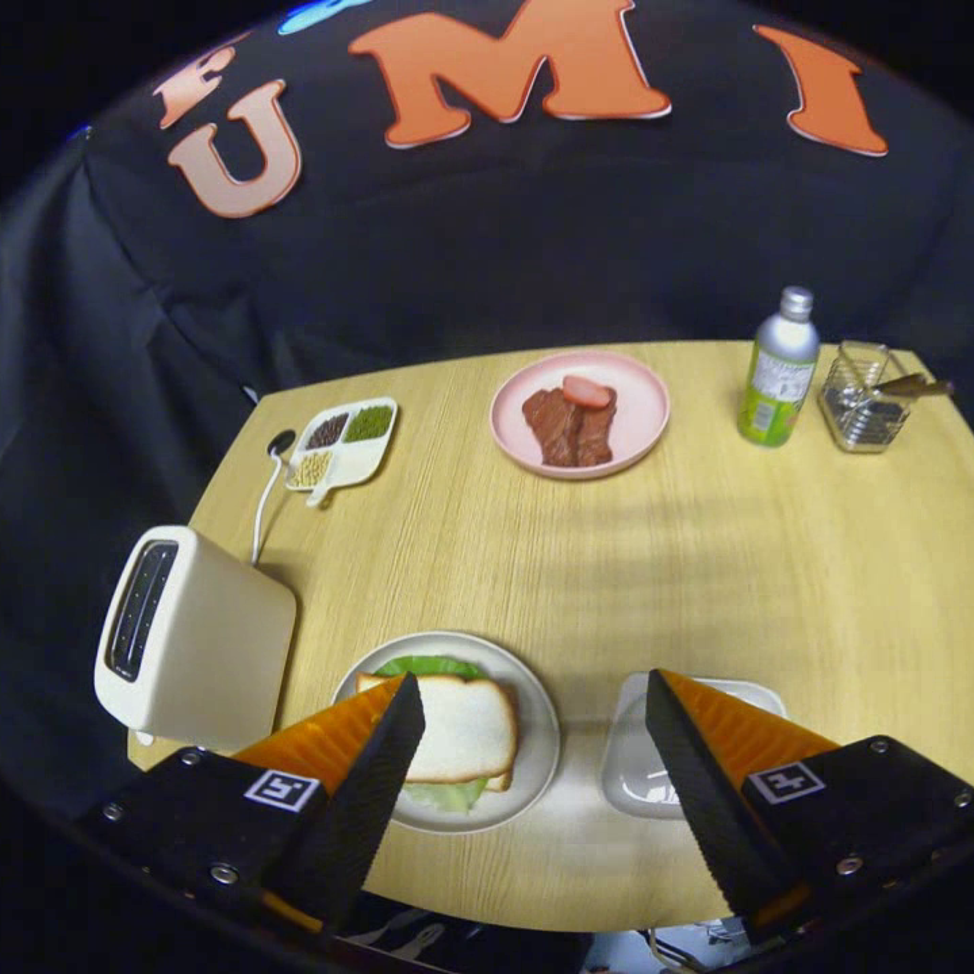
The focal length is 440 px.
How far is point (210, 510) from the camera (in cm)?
55.8
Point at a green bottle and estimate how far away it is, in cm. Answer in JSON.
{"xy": [778, 372], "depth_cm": 33.1}
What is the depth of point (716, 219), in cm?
41.6
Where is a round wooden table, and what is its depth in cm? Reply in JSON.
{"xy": [737, 568], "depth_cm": 35.9}
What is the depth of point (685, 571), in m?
0.370
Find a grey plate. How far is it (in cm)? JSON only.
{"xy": [537, 704], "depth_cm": 31.0}
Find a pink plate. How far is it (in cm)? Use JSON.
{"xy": [643, 406], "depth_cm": 49.4}
